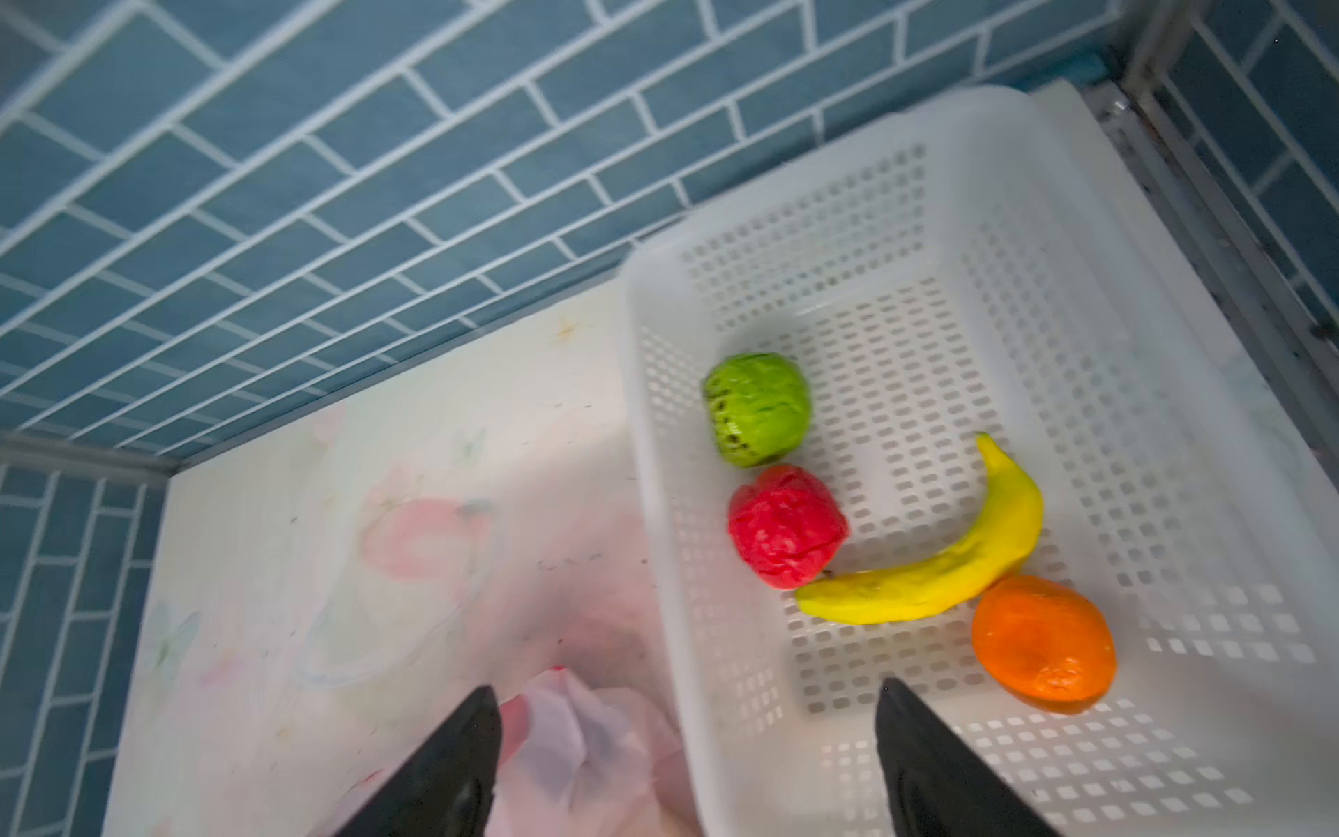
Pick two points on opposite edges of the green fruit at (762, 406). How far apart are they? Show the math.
Actual span ≈ 7.2 cm
Edge pixels: (710, 420), (810, 395)
Span in pixels = sqrt((810 - 710)^2 + (420 - 395)^2) = 103 px
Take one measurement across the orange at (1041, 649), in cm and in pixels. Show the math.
Actual span ≈ 5.8 cm
Edge pixels: (1018, 696), (1071, 590)
Span in pixels = sqrt((1071 - 1018)^2 + (696 - 590)^2) = 119 px
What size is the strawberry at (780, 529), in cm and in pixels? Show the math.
Actual span ≈ 6.5 cm
Edge pixels: (747, 563), (823, 487)
Span in pixels = sqrt((823 - 747)^2 + (563 - 487)^2) = 107 px
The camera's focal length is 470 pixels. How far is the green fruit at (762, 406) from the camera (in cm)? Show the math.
Distance = focal length * actual span / span in pixels = 470 * 7.2 / 103 = 32.9 cm
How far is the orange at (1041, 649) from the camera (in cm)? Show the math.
Distance = focal length * actual span / span in pixels = 470 * 5.8 / 119 = 22.9 cm
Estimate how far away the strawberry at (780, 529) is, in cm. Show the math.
Distance = focal length * actual span / span in pixels = 470 * 6.5 / 107 = 28.6 cm
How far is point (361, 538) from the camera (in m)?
0.513
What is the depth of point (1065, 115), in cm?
36.0
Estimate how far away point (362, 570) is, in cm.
50.0
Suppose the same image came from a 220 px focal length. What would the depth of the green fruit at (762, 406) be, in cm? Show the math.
Distance = focal length * actual span / span in pixels = 220 * 7.2 / 103 = 15.4 cm
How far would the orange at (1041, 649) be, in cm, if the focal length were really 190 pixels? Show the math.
Distance = focal length * actual span / span in pixels = 190 * 5.8 / 119 = 9.3 cm
